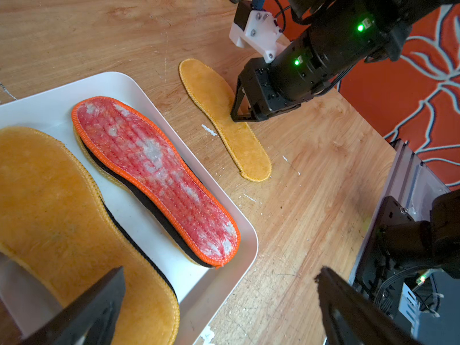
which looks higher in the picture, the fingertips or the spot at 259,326 the fingertips
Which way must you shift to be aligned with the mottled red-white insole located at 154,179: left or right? left
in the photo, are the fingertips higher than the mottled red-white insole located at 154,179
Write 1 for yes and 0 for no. 0
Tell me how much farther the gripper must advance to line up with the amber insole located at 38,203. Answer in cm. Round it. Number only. 7
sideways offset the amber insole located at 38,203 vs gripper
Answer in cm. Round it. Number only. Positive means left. 15
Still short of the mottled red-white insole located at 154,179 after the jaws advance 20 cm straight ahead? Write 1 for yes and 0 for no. 0
